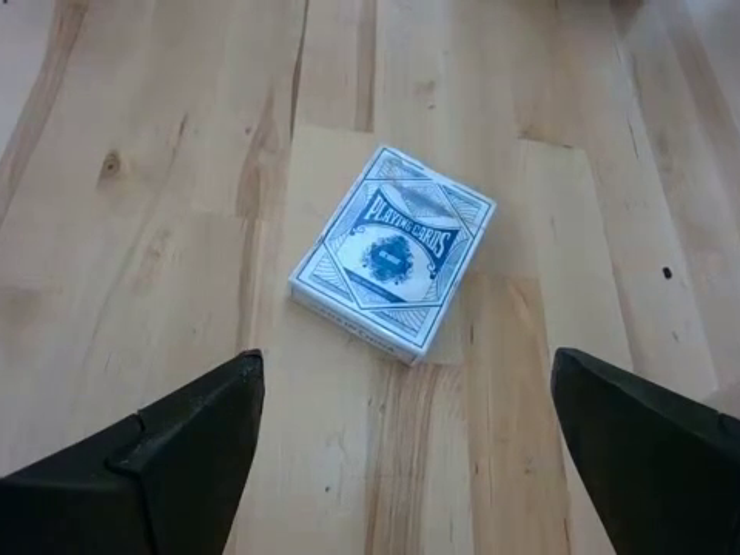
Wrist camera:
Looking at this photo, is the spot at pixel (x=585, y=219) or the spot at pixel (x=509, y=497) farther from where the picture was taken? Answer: The spot at pixel (x=585, y=219)
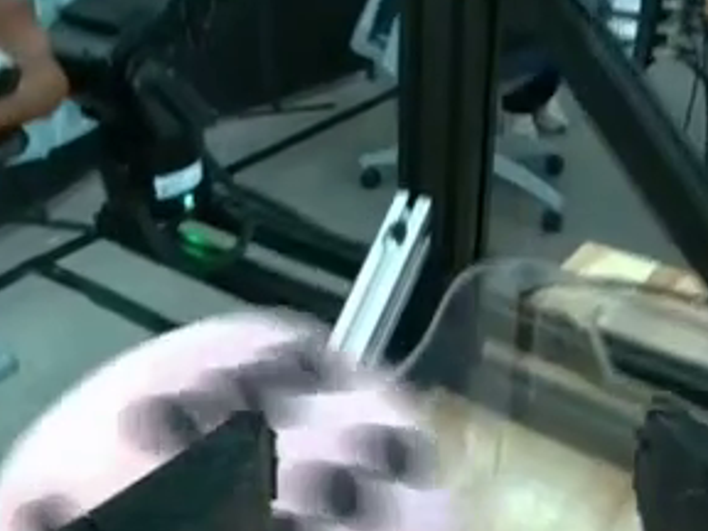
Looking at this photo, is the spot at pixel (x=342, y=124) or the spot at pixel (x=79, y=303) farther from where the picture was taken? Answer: The spot at pixel (x=342, y=124)
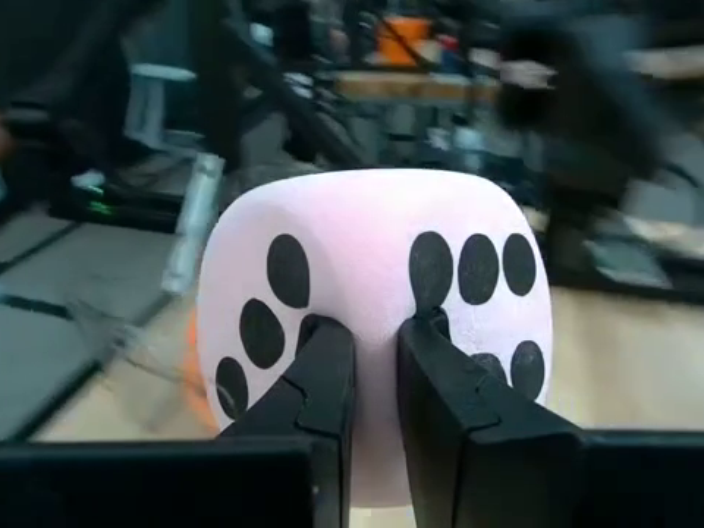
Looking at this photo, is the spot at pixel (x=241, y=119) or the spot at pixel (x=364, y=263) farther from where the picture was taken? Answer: The spot at pixel (x=241, y=119)
